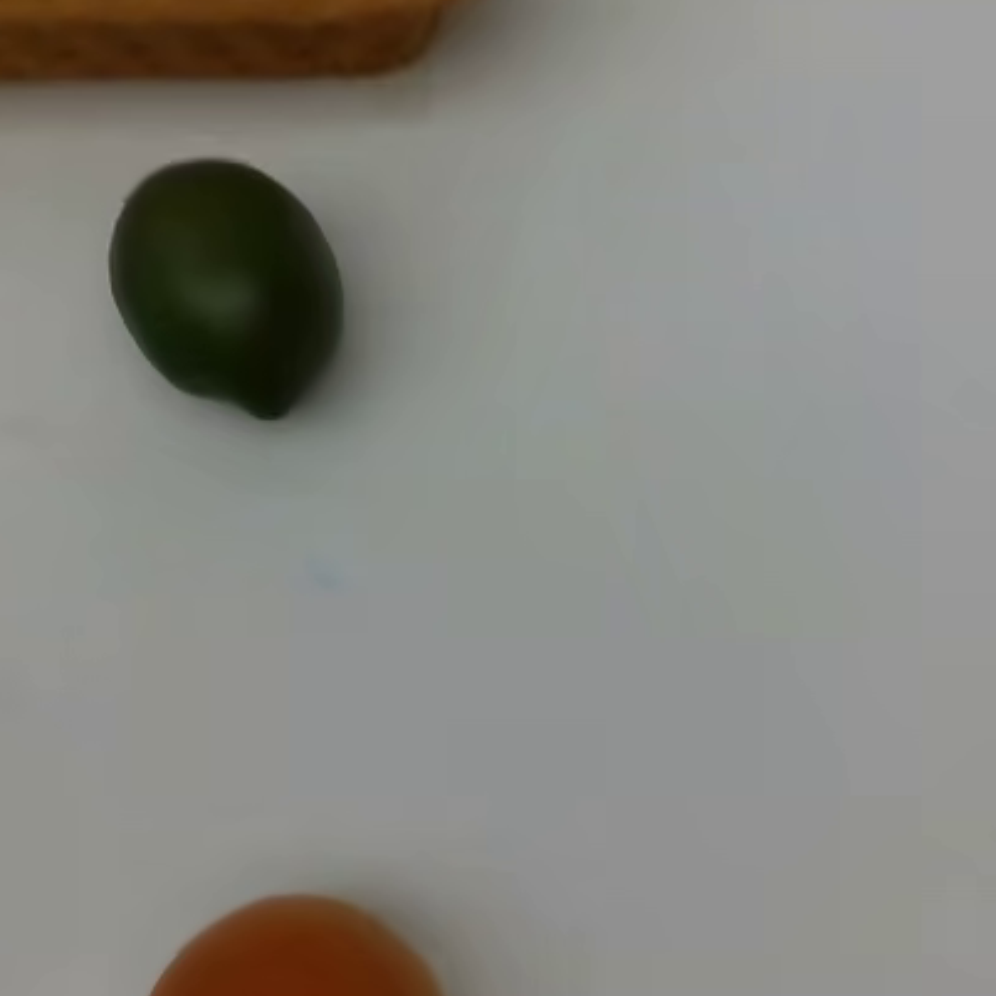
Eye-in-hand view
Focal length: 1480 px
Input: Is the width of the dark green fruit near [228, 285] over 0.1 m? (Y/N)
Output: N
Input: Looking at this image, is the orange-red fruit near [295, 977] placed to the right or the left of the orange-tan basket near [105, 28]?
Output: right
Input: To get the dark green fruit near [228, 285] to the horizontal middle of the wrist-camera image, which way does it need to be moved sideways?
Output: right
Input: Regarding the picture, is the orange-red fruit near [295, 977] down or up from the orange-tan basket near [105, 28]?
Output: down
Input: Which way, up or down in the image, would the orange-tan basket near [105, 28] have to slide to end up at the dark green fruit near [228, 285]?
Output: down
